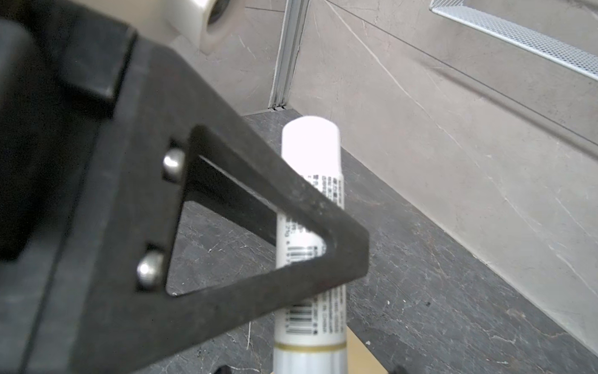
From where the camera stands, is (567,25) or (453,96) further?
(453,96)

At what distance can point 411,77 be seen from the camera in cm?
54.6

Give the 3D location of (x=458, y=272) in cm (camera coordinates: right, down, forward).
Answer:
(26.6, 13.4, 45.2)

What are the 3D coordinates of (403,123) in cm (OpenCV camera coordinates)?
(21.0, -11.7, 57.5)

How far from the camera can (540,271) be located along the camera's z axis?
0.451 m

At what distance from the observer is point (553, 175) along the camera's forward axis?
41.9 cm

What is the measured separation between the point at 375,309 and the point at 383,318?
14mm

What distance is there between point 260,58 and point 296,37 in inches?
3.84

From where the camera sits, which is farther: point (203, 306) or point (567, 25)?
point (567, 25)

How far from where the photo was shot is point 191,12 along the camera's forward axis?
0.107m

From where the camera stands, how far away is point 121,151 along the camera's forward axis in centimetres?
5.8

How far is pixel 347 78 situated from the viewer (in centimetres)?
65.1

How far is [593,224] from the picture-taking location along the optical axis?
1.291 feet

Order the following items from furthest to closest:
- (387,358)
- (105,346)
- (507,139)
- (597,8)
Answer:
(507,139) → (597,8) → (387,358) → (105,346)

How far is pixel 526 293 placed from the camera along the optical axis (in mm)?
470

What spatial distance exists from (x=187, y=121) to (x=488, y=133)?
0.533m

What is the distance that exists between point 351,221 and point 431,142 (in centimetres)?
51.5

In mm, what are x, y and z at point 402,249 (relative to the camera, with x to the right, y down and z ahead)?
(172, 99, 460)

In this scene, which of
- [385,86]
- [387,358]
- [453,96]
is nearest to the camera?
[387,358]

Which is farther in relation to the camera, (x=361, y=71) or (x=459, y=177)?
(x=361, y=71)

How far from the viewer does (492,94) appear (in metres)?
0.457

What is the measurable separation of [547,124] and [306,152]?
0.484m

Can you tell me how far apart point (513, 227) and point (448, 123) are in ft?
0.666
